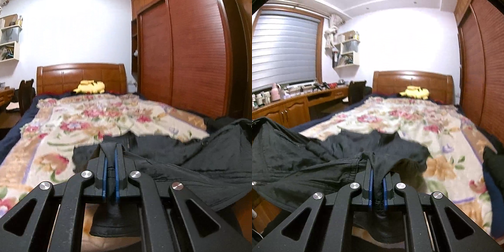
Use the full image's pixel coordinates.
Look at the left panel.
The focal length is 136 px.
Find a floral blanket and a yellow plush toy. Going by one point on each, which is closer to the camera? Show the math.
Floral blanket: at (82, 121), depth ~ 97.8 cm
Yellow plush toy: at (90, 87), depth ~ 184.9 cm
Comparison: 97.8 < 184.9
Closer: floral blanket
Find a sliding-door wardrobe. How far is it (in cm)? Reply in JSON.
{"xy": [185, 55], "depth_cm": 107.2}
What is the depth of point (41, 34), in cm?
162.5
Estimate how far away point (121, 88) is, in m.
2.18
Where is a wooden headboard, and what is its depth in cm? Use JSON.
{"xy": [82, 75], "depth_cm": 194.6}
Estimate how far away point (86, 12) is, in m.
1.73
